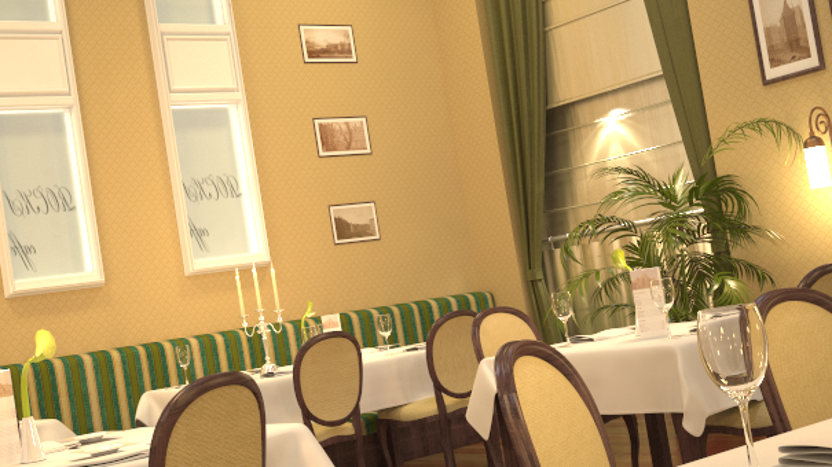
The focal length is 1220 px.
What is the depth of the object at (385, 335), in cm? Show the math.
Opposite edges: (383, 314), (383, 352)
Physical span ≈ 21.4 cm
Apparent span = 352 − 314 = 38 px
Distance = focal length × physical span ÷ apparent span = 1220 × 21.4 ÷ 38 = 687.1 cm
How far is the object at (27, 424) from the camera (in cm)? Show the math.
Opposite edges: (41, 328), (28, 463)
Physical span ≈ 39.1 cm
Apparent span = √((41 − 28)² + (463 − 328)²) = 136 px
Distance = focal length × physical span ÷ apparent span = 1220 × 39.1 ÷ 136 = 350.8 cm
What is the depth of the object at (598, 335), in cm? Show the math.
Opposite edges: (570, 339), (634, 331)
Physical span ≈ 28.0 cm
Apparent span = √((634 − 570)² + (339 − 331)²) = 64 px
Distance = focal length × physical span ÷ apparent span = 1220 × 28.0 ÷ 64 = 533.8 cm
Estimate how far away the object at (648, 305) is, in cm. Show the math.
Opposite edges: (646, 267), (653, 337)
Physical span ≈ 28.4 cm
Apparent span = √((653 − 646)² + (337 − 267)²) = 70 px
Distance = focal length × physical span ÷ apparent span = 1220 × 28.4 ÷ 70 = 495.0 cm
